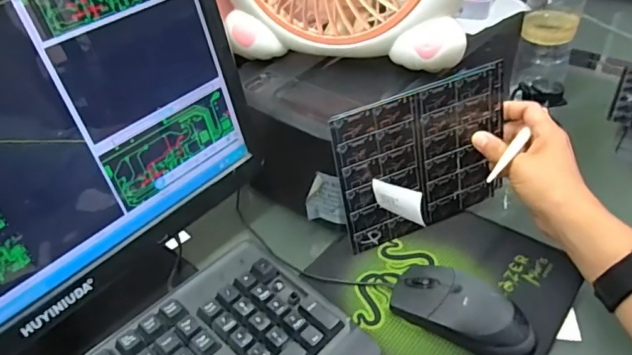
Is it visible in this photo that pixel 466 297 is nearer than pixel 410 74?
Yes

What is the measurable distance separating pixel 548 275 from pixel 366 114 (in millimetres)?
220

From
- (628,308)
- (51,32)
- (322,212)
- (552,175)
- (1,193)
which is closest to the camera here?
(51,32)

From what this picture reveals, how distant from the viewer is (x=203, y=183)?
0.436m

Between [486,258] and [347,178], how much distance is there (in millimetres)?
154

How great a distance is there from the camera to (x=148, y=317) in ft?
1.255

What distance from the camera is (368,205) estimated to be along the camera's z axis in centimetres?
45.7

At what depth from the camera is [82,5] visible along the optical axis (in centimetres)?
32.5

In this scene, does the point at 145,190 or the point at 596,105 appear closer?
the point at 145,190

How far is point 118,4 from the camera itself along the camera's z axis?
0.343 m

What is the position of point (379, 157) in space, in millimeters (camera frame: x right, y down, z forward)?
(58, -18, 442)

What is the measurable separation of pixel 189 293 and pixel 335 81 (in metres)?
0.250

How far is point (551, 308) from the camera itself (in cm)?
40.9

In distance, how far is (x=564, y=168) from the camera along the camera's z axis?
416mm

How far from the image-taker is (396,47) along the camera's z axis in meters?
0.477

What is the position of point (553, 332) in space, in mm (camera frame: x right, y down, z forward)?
(191, 124, 389)

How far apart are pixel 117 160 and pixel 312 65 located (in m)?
0.238

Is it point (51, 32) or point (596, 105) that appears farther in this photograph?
point (596, 105)

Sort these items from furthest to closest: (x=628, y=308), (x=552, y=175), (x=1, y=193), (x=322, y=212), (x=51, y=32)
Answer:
(x=1, y=193) → (x=322, y=212) → (x=552, y=175) → (x=628, y=308) → (x=51, y=32)

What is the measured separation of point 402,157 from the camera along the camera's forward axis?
0.451 meters

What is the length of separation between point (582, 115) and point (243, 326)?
506 millimetres

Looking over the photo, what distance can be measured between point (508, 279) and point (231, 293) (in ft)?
0.811

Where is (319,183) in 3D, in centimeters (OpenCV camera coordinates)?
(0.4, 0.6, 46.2)
